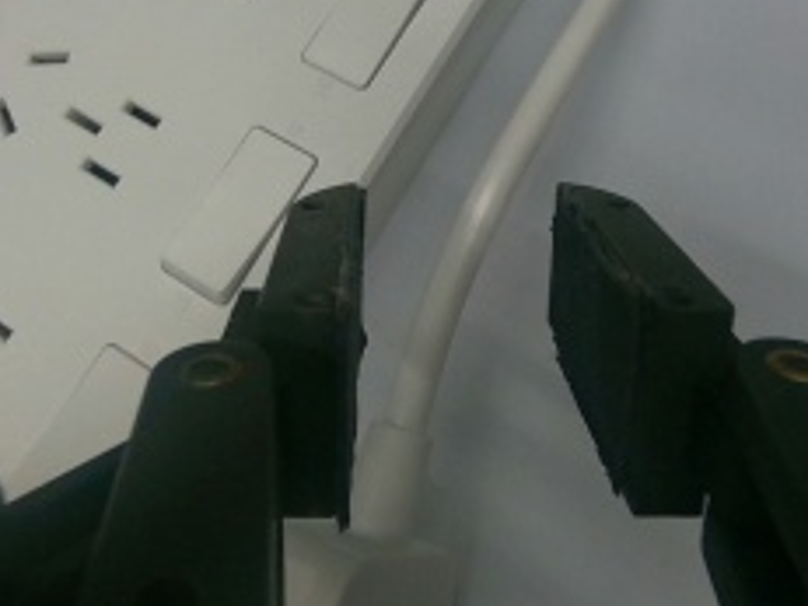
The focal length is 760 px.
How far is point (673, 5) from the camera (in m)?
0.158
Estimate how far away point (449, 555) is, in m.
0.119
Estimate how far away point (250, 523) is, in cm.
5.3
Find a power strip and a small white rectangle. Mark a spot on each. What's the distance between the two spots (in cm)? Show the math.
Power strip: at (218, 54), depth ≈ 13.9 cm
Small white rectangle: at (260, 180), depth ≈ 12.9 cm
Offset in the image plane ≈ 2.5 cm
Depth offset = 13.9 - 12.9 = 1.0 cm
Straight-line distance = √(offset in the image plane² + depth offset²) = √(2.5² + 1.0²) = 2.7 cm
